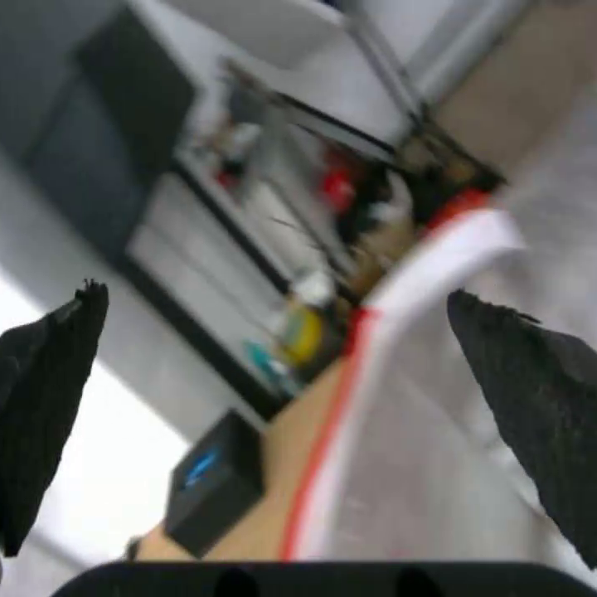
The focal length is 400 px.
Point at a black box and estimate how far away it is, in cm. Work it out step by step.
Location: (217, 482)
Opposite edges: (185, 457), (244, 513)
Size in pixels = sqrt((244 - 185)^2 + (513 - 457)^2) = 81 px
Actual size ≈ 15.9 cm
Distance from the camera = focal length * actual size / size in pixels = 400 * 15.9 / 81 = 78.5 cm
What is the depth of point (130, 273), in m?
0.87
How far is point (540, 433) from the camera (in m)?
0.09
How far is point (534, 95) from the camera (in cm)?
203.8
